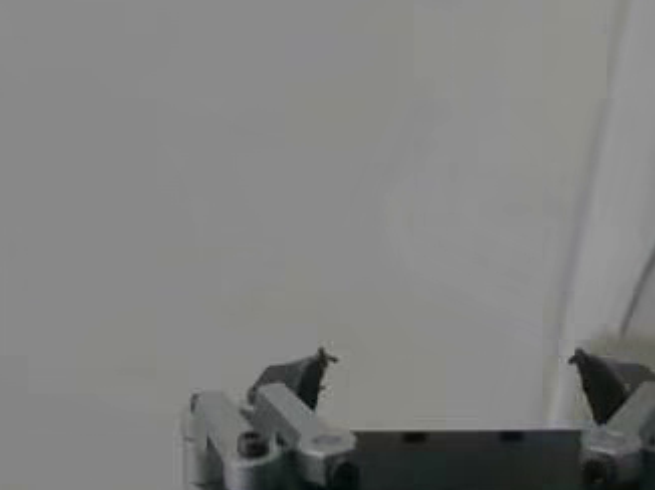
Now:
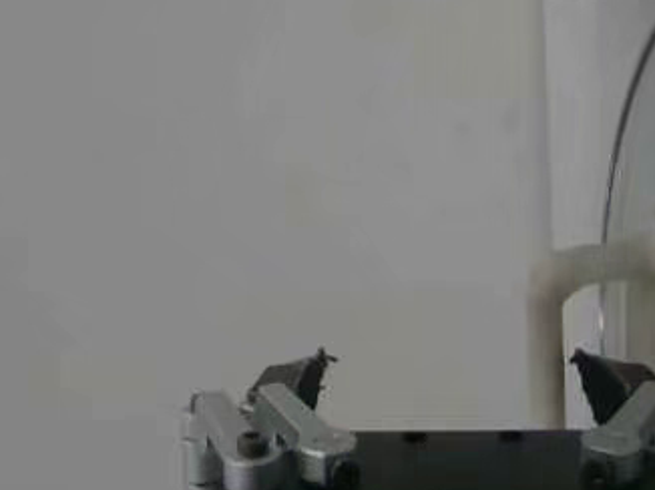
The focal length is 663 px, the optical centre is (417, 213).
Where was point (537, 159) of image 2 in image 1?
[569, 243]
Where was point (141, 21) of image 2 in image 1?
[264, 39]
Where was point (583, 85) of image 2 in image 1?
[631, 196]
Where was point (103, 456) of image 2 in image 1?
[126, 406]
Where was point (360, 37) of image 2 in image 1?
[445, 100]
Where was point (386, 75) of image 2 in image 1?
[458, 138]
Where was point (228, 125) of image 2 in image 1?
[313, 146]
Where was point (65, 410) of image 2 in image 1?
[104, 356]
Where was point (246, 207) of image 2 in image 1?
[309, 220]
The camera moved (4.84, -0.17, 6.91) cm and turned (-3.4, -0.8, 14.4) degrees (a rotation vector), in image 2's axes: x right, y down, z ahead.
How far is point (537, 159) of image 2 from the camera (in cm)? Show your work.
In image 1: (569, 243)
Lens distortion: small
Corrected for the turn = (569, 243) rotated by (3.4, 0.8, -14.4) degrees = (577, 164)
Shift in x = 577 - 537 = 40 px
Pixels from centre = 577 - 417 = 160 px
Depth = (focal length · move right - pixels from centre · move ahead) / shift = (663 · 4.84 - 160 · 6.91) / 40 = (3208.92 - 1105.6) / 40 = 2103.32 / 40 = 52.6 cm
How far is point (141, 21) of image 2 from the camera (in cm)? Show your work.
In image 1: (264, 39)
Lens distortion: small
Corrected for the turn = (264, 39) rotated by (3.4, 0.8, -14.4) degrees = (227, 41)
Shift in x = 227 - 141 = 86 px
Pixels from centre = 227 - 417 = -190 px
Depth = (focal length · move right - pixels from centre · move ahead) / shift = (663 · 4.84 - (-190) · 6.91) / 86 = (3208.92 - (-1312.9)) / 86 = 4521.82 / 86 = 52.6 cm
